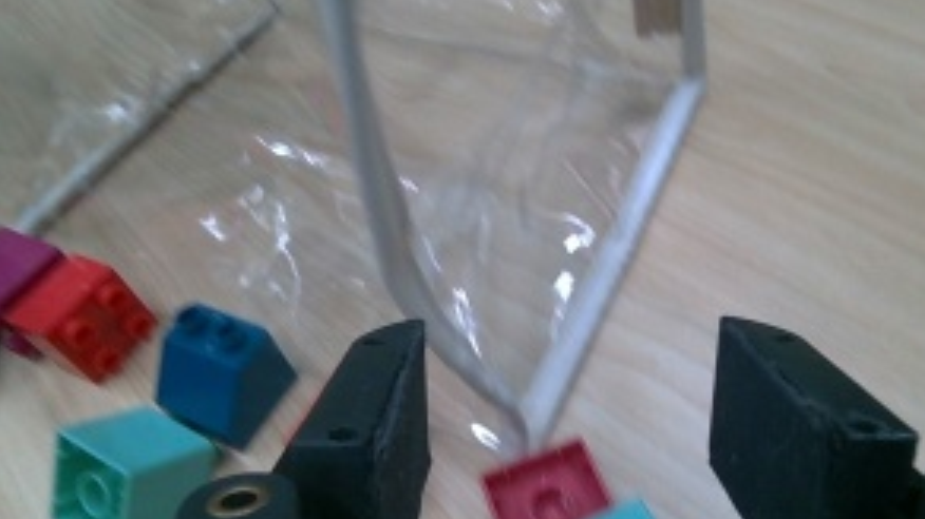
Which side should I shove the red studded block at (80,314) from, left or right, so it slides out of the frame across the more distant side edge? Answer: left
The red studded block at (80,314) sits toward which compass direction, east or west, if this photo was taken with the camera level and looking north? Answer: west
